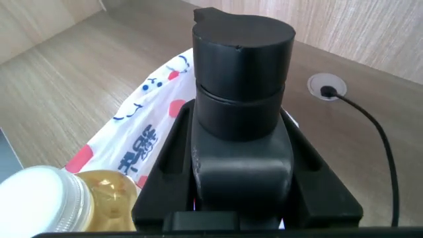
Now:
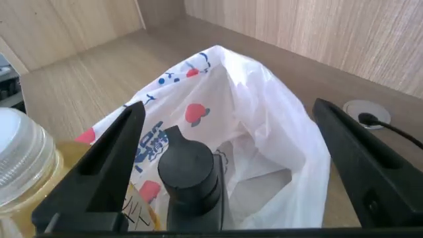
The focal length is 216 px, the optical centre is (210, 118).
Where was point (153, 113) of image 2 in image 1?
[142, 120]
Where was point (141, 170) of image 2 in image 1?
[136, 170]
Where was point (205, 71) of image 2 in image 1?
[185, 71]
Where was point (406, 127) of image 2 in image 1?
[360, 94]
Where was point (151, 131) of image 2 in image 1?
[141, 136]
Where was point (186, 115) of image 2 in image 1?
[169, 111]
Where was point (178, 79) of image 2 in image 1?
[161, 83]
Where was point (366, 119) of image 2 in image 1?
[327, 91]
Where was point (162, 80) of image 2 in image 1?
[146, 87]
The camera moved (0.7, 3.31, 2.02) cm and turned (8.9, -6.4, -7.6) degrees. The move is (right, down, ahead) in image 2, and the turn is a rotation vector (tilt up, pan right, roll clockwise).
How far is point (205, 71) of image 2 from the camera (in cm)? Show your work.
Same point in image 1: (185, 71)
Lens distortion: small
Without the rotation = (185, 71) rotated by (-8.9, 6.4, 7.6) degrees = (214, 104)
Shift in y = 104 − 71 = 33 px
Pixels from centre = 104 − 118 = -14 px
Depth = (focal length × move down − pixels from centre × move ahead) ÷ shift = (216 × 3.31 − (-14) × 2.02) ÷ 33 = (714.96 − (-28.28)) ÷ 33 = 743.24 ÷ 33 = 22.5 cm
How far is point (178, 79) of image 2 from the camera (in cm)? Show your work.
Same point in image 1: (161, 83)
Lens distortion: small
Without the rotation = (161, 83) rotated by (-8.9, 6.4, 7.6) degrees = (189, 113)
Shift in y = 113 − 79 = 34 px
Pixels from centre = 113 − 118 = -5 px
Depth = (focal length × move down − pixels from centre × move ahead) ÷ shift = (216 × 3.31 − (-5) × 2.02) ÷ 34 = (714.96 − (-10.1)) ÷ 34 = 725.06 ÷ 34 = 21.3 cm
